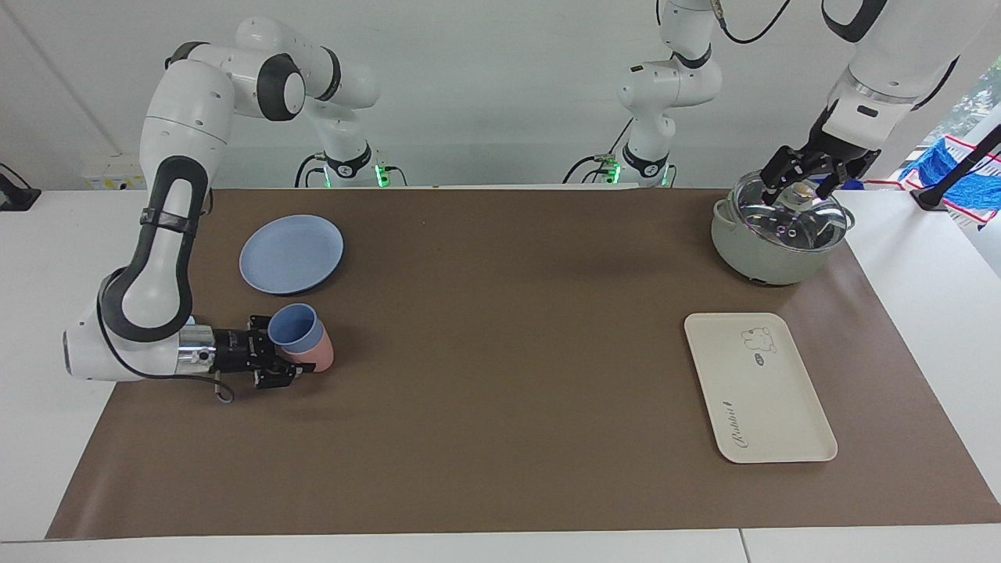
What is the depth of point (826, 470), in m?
0.85
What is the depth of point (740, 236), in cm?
102.8
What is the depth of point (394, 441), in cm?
86.7
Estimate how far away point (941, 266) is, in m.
1.14
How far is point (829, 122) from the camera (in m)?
0.56
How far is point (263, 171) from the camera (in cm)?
194.6
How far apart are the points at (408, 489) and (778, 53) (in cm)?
178.4
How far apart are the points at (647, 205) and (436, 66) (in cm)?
89.0
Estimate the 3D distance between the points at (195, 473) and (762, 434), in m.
1.01
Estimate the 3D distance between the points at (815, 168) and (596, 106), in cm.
121.4
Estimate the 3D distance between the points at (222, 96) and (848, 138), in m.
0.86
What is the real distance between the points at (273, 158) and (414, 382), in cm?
140.0
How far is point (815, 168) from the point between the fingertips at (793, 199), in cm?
8.8
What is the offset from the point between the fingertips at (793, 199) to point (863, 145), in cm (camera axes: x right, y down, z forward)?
-3.6, -2.8, -19.2
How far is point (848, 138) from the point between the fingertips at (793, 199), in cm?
19.9
